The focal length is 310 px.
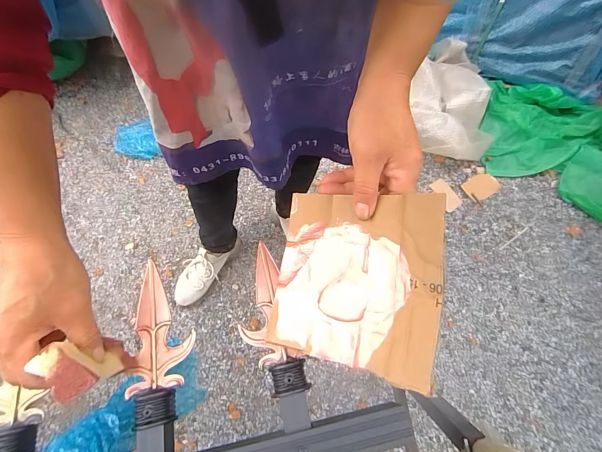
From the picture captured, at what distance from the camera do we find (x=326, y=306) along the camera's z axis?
0.295 metres

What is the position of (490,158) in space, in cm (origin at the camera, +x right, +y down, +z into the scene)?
(72.7, -26.0, 116.8)

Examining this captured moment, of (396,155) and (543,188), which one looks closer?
(396,155)

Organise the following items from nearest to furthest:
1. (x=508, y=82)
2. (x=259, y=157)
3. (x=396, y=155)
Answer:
(x=396, y=155)
(x=259, y=157)
(x=508, y=82)

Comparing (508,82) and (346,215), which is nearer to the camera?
(346,215)

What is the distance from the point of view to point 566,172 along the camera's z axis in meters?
1.094

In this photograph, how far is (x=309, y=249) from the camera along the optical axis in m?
0.311

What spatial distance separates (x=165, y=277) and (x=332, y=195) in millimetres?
840

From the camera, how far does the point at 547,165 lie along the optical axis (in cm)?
111.8

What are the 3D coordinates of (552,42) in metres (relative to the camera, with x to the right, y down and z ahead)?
(0.919, -0.671, 1.117)

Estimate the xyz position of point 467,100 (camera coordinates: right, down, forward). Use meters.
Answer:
(0.620, -0.466, 1.135)

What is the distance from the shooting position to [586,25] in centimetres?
104.1

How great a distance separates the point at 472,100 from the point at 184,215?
44.68 inches

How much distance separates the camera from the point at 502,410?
2.909 ft

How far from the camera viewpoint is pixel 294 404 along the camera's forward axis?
0.300m

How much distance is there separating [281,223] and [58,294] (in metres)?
0.779

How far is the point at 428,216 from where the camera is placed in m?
0.255

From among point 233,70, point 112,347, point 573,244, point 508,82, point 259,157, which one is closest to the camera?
point 112,347

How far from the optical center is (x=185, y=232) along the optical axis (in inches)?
41.38

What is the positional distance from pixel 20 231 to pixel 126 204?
0.943 metres

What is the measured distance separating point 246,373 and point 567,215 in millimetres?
1216

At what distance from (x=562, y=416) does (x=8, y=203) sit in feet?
4.329

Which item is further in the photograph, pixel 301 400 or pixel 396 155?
pixel 301 400
